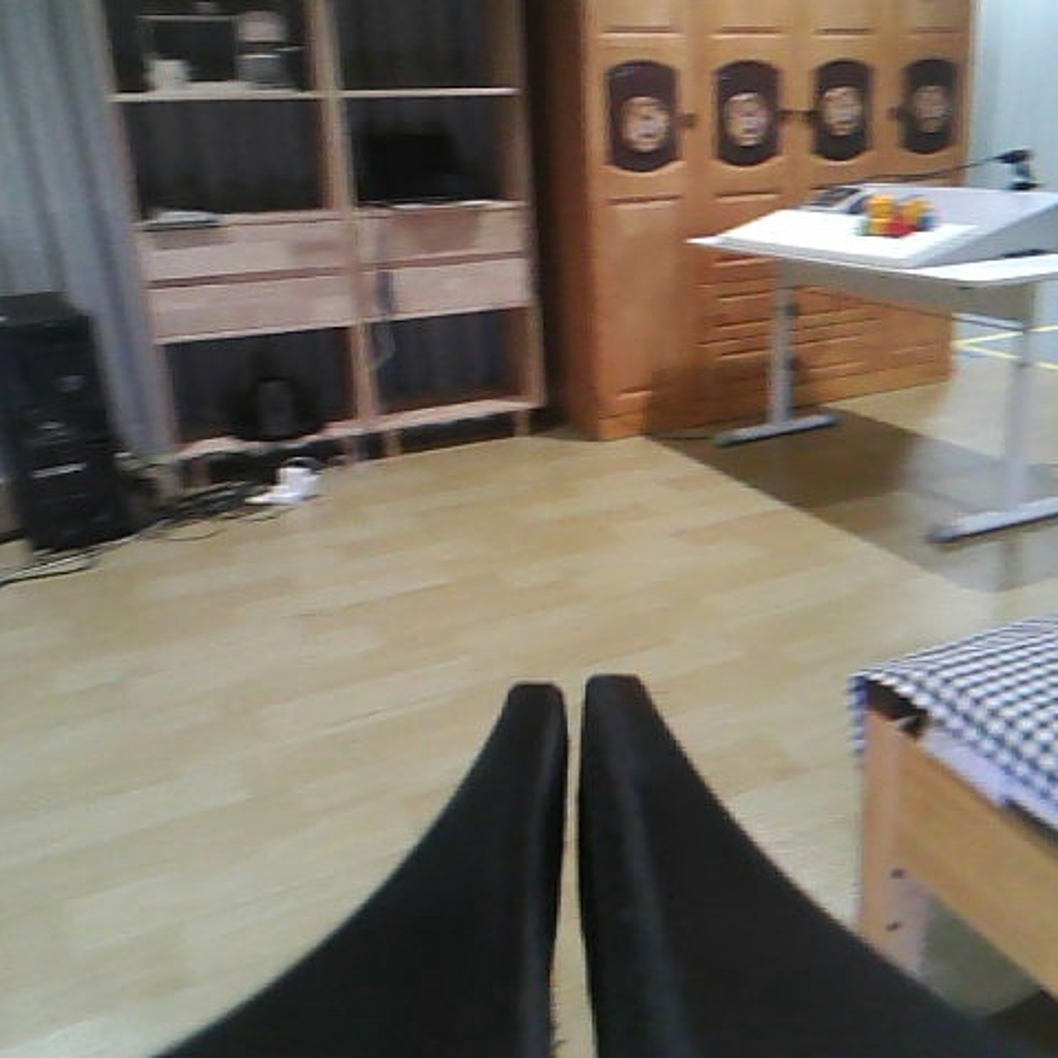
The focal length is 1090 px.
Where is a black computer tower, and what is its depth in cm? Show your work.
Pixel: (47, 420)
Opposite edges: (17, 294), (87, 545)
Span in pixels = sqrt((87 - 17)**2 + (545 - 294)**2) = 261 px
True span ~ 72.6 cm
Distance = focal length * true span / span in pixels = 1090 * 72.6 / 261 = 303.2 cm
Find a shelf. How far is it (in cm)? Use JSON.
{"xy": [336, 215], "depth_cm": 331.2}
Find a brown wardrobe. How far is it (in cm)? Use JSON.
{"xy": [776, 177], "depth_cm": 377.4}
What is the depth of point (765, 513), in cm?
300.9
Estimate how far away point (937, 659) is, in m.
1.163
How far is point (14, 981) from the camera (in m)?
1.430
